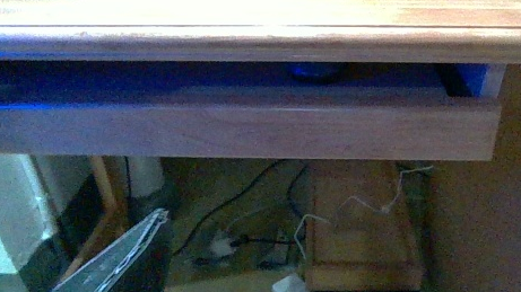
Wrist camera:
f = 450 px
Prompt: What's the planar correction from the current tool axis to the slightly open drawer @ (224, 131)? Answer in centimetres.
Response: 8.0 left and 11.1 down

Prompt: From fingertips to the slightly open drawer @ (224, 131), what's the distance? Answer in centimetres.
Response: 26.7

